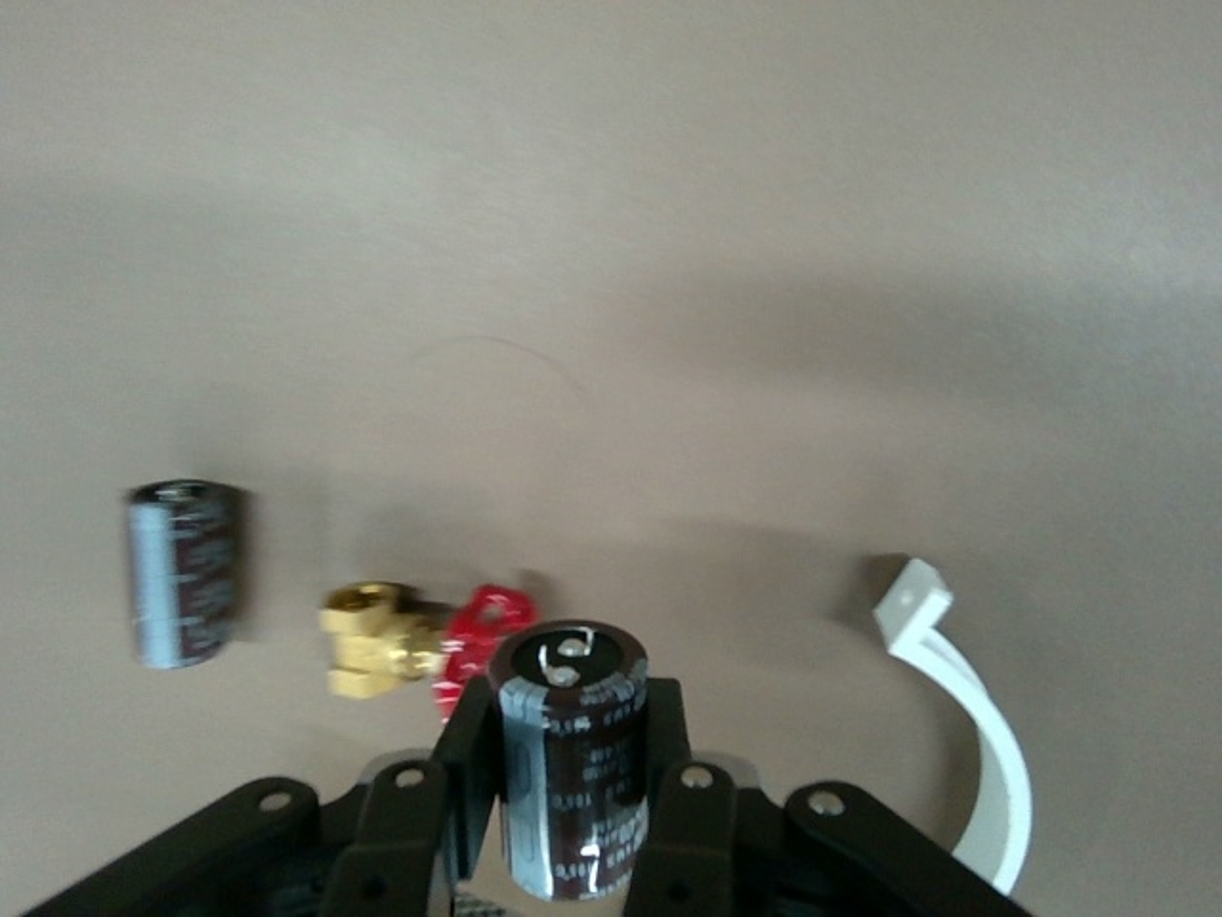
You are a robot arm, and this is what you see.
The capacitor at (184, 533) is the destination. Which way should the white curved bracket be pushed: left or right? -> Left.
in the image, relative to the red valve, is the capacitor left or right? -> Left.
Which direction in the image, down or up, should the capacitor be moved toward the white curved bracket? -> Down.
Toward the red valve in the image: is the white curved bracket moved up or down? -> Up.
